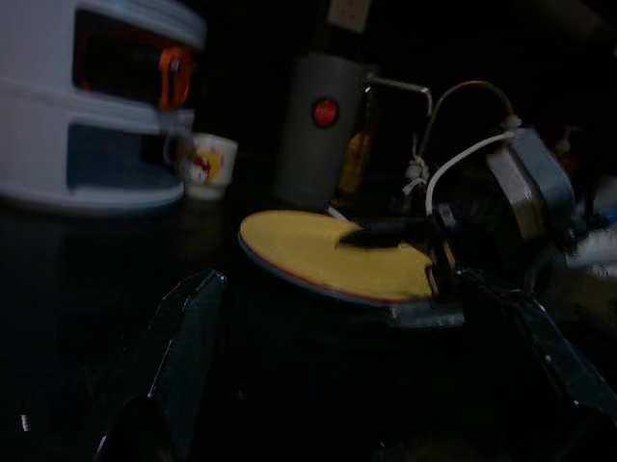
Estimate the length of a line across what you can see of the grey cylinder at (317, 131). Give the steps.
True size ~ 11.2 cm
Opposite edges: (284, 125), (350, 137)
Apparent size = sqrt((350 - 284)**2 + (137 - 125)**2) = 67 px
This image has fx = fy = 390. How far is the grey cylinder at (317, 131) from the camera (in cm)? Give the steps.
Depth = focal length * true size / apparent size = 390 * 11.2 / 67 = 65.2 cm
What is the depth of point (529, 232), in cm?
23.7
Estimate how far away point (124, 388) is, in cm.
6.6
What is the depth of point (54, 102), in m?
0.365
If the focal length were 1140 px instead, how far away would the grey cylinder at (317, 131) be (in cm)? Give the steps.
Depth = focal length * true size / apparent size = 1140 * 11.2 / 67 = 190.6 cm
